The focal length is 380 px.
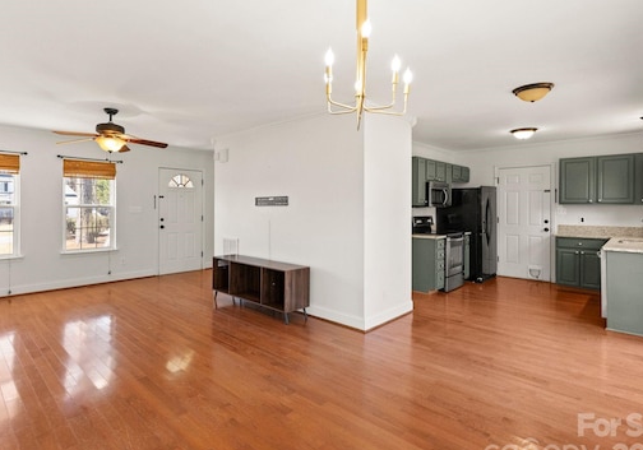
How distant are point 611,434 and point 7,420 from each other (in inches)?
150

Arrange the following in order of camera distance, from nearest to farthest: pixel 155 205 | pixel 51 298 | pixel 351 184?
pixel 351 184 → pixel 51 298 → pixel 155 205

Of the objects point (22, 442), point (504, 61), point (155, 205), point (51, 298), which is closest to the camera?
point (22, 442)

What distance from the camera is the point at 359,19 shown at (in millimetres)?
1667

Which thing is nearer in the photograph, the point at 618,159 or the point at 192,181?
the point at 618,159

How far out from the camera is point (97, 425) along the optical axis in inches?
95.1

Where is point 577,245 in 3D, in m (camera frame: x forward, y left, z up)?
(6.41, -4.13, -0.31)

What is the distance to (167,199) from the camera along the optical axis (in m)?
7.37

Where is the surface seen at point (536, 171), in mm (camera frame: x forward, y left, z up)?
(7155, -3940, 1008)

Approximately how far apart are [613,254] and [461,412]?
9.72ft

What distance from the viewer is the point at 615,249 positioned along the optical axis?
4336 mm

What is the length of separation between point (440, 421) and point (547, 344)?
2043 mm

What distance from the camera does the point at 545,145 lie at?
7.02 m

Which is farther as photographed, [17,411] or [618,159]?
[618,159]

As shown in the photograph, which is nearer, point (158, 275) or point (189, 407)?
point (189, 407)

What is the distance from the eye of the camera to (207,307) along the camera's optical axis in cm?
512

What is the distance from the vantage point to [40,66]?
2.93m

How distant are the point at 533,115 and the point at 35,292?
7568 millimetres

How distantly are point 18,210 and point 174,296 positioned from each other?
2.68 metres

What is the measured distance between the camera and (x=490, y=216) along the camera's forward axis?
7181 mm

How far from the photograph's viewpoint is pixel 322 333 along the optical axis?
4.19m

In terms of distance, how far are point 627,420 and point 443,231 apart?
4.46m

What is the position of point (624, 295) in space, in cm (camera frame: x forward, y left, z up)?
(431, -325, -74)
